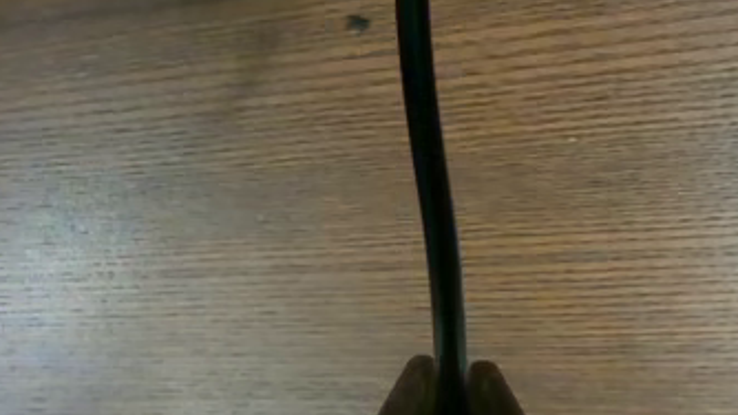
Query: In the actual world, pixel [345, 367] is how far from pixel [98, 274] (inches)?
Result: About 2.8 inches apart.
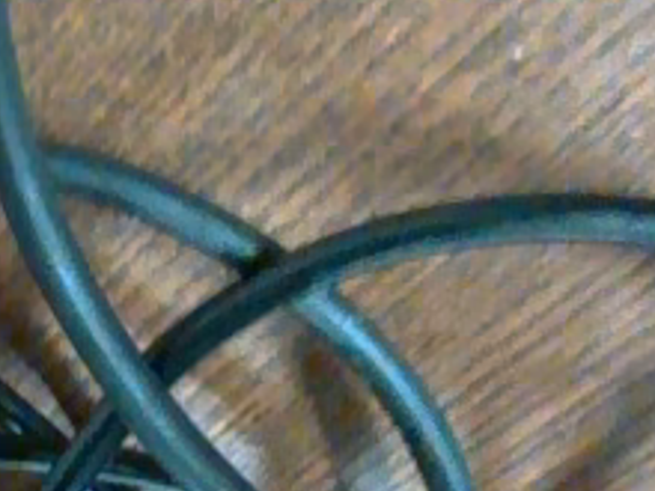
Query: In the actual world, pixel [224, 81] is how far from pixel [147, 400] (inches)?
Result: About 1.2 inches apart.
